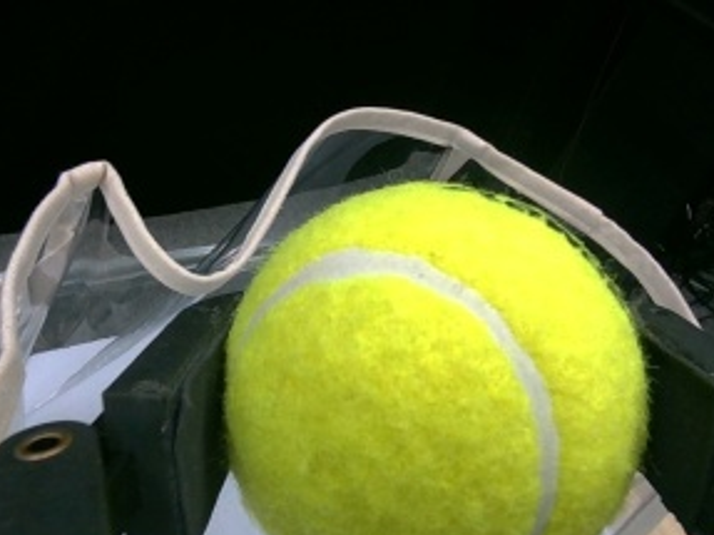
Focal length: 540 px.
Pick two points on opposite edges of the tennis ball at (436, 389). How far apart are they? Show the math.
Real size ≈ 5.9 cm
Edges: (227, 389), (648, 389)
Size in pixels = 648 - 227 = 421 px
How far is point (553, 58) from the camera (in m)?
1.19
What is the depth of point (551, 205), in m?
0.25
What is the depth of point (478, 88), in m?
1.20
